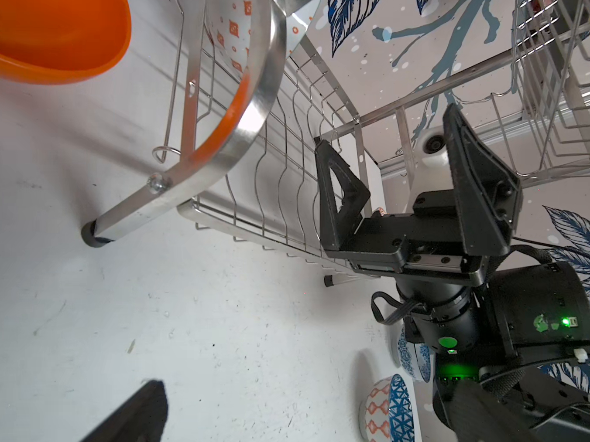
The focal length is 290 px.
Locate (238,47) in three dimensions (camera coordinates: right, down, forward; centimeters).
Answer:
(-4.1, -12.1, 22.4)

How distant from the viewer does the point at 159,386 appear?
0.306 feet

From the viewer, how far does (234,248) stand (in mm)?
294

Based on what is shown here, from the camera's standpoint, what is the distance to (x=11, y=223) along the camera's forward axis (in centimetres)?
16.1

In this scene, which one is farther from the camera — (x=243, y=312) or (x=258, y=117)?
(x=243, y=312)

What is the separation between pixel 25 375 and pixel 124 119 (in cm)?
16.2

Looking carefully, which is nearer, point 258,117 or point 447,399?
point 258,117

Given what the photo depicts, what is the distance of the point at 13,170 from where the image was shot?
16.7 cm

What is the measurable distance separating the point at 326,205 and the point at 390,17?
0.449 metres

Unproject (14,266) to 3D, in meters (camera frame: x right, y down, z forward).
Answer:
(-0.144, 0.022, 0.158)

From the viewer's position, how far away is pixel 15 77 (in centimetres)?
14.0

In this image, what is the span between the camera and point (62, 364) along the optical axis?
165 millimetres

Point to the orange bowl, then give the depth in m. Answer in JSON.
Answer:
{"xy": [18, 19], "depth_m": 0.168}

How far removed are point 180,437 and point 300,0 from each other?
25.8 cm

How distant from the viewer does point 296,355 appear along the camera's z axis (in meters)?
0.336

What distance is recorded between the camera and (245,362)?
27.2 cm

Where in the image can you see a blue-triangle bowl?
(389, 426)

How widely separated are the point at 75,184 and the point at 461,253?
253 millimetres

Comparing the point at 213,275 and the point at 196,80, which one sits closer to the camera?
the point at 196,80
